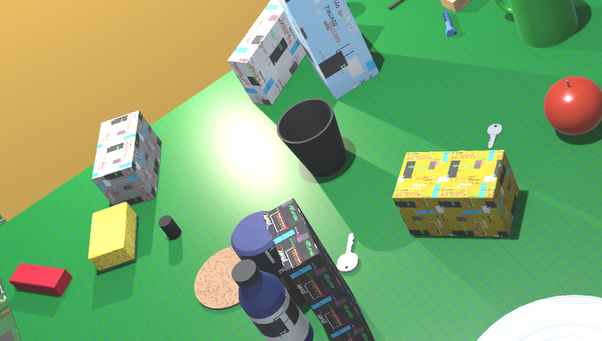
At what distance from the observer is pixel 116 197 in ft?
4.857

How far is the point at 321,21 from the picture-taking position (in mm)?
1383

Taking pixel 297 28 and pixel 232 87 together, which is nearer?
pixel 297 28

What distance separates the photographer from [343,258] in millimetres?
1262

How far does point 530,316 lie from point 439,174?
0.662 ft

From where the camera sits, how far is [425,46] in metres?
1.472

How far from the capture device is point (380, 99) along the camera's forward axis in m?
1.434

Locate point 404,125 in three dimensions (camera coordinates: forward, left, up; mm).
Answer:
(1381, -141, 62)

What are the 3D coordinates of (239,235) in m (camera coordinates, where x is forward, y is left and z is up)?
(1.189, 0.072, -0.077)

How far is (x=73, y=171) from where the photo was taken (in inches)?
72.86

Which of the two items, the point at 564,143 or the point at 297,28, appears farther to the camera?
the point at 297,28

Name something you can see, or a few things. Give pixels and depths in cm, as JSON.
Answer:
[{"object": "cup", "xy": [305, 126], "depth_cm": 138.6}]

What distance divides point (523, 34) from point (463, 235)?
1.078ft

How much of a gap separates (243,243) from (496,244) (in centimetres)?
29.8

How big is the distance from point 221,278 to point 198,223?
121 mm

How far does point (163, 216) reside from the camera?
140.4 cm

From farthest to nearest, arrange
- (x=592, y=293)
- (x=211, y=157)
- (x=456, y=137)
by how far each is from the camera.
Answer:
(x=211, y=157), (x=456, y=137), (x=592, y=293)

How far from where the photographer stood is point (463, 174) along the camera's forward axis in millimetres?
1178
